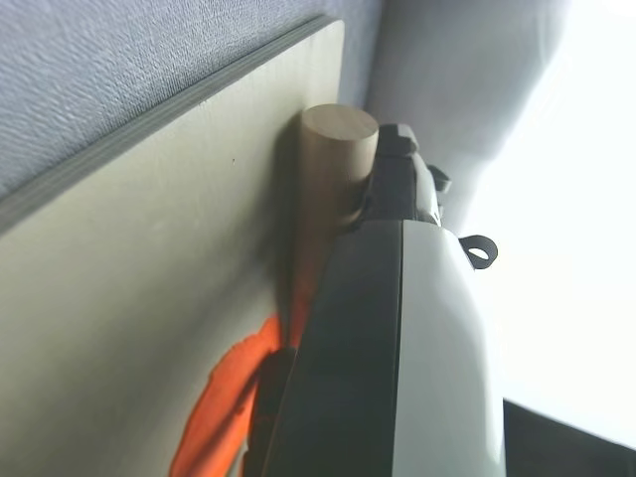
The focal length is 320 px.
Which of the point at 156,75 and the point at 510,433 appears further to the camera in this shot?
the point at 510,433

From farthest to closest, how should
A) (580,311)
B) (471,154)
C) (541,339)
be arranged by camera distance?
(541,339) → (580,311) → (471,154)

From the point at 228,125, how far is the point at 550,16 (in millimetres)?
189

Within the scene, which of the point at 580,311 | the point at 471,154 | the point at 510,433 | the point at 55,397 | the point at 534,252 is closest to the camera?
the point at 55,397

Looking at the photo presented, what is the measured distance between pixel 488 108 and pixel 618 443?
0.561 m

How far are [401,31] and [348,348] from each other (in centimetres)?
20.5

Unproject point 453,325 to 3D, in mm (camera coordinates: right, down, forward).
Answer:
(21, 14, 61)

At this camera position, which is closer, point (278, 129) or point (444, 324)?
point (444, 324)

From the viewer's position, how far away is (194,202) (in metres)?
0.074

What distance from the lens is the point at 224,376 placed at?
0.127m

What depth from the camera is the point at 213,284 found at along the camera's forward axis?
0.313ft

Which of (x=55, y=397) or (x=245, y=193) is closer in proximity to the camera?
(x=55, y=397)

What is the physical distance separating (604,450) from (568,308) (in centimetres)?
29.6

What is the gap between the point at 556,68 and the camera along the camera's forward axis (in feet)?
0.594

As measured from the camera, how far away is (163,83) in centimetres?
6.2

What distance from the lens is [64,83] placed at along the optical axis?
0.045 m

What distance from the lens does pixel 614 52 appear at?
171 millimetres

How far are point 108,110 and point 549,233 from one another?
0.998 feet

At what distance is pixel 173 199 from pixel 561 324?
405mm

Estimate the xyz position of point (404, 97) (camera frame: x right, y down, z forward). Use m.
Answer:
(0.042, -0.104, 0.219)

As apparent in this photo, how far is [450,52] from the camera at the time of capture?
191mm

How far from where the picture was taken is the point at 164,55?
6.0 cm

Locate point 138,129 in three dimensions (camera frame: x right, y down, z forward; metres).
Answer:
(-0.037, -0.022, 0.057)
